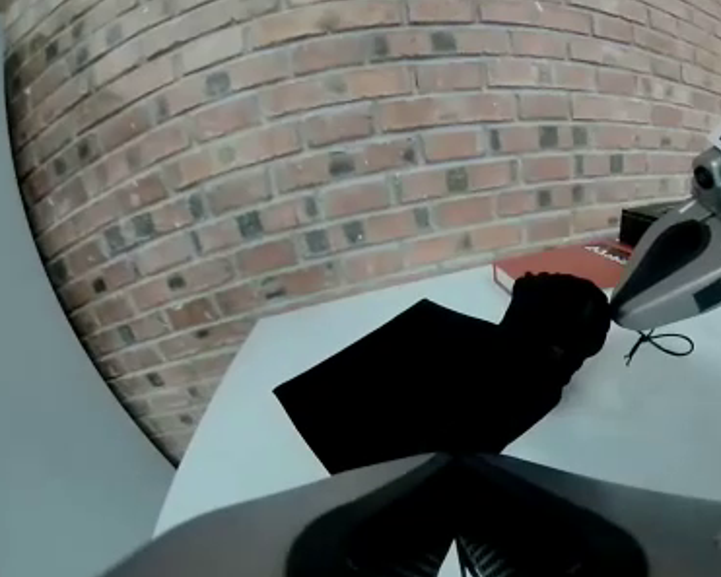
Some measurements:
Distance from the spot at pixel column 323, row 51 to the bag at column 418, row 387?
Roughly 19.8 inches.
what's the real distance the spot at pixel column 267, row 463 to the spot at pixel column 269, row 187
Roughly 16.0 inches.
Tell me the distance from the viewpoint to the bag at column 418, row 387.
Roughly 10.8 inches.
